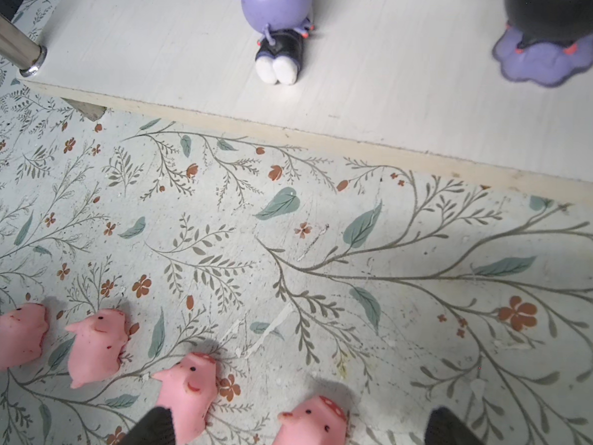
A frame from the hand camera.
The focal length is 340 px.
If the camera pans right, will the purple toy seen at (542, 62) drift toward the middle of the frame?
=> Yes.
If the purple toy gets towed away from the middle of the image, which side goes last, right or left?
=> Left.
